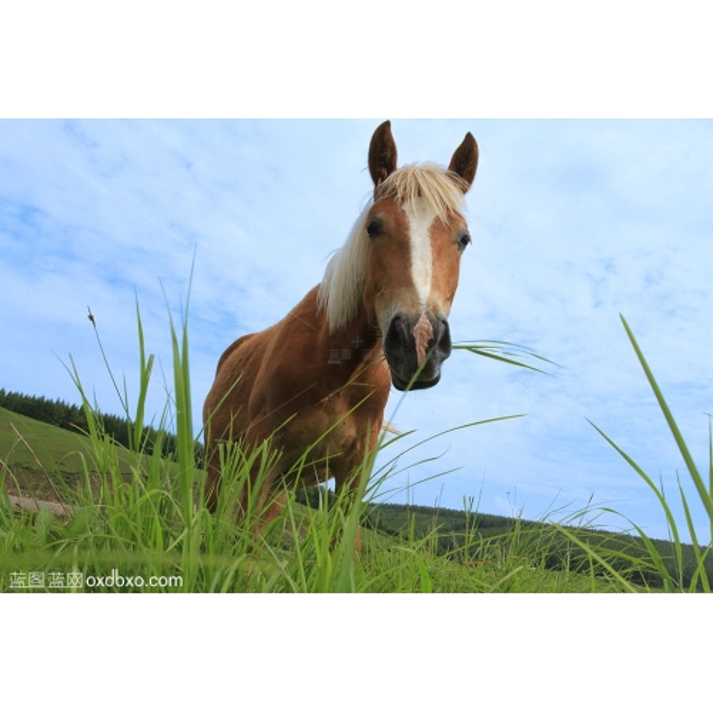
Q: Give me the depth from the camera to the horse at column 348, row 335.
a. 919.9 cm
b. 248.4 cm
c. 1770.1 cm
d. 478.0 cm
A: b. 248.4 cm
